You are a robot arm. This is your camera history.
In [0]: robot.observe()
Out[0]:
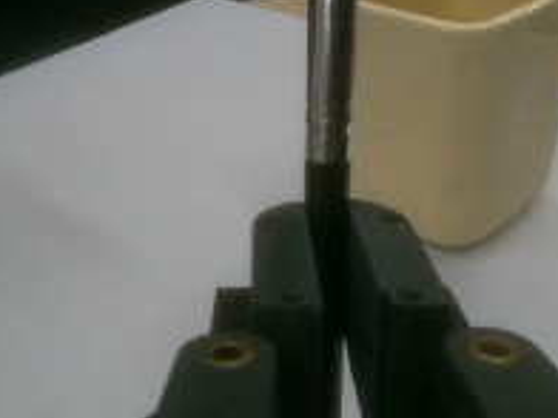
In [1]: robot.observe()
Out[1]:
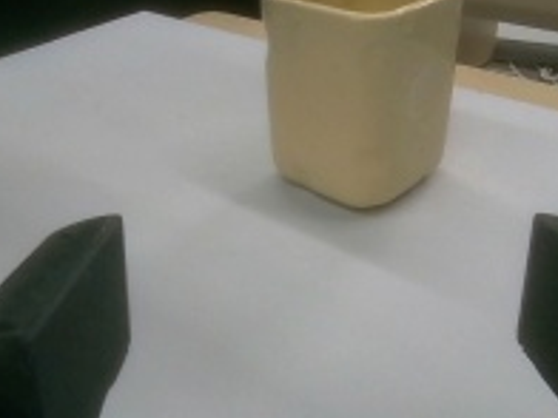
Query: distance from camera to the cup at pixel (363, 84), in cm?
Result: 29.6
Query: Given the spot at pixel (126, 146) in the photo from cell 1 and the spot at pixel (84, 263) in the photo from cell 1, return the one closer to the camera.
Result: spot at pixel (84, 263) in the photo from cell 1
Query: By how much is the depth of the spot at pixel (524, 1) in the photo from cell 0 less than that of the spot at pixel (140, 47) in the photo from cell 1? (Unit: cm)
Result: 30.5
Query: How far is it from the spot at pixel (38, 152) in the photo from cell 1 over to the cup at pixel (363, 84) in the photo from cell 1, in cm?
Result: 23.6
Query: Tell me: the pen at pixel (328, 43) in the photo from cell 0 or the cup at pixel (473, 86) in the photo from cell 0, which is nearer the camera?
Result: pen
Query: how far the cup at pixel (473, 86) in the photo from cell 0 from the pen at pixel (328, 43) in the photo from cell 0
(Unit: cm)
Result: 17.2
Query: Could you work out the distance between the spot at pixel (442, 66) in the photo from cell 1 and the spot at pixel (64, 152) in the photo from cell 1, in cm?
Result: 25.0
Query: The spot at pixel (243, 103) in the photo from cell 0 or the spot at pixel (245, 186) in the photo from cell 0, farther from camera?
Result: spot at pixel (243, 103) in the photo from cell 0
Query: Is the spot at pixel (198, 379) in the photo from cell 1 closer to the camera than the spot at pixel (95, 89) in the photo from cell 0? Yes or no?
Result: Yes
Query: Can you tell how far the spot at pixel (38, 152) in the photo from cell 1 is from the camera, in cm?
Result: 41.6
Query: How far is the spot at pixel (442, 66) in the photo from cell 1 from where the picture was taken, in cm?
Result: 32.3
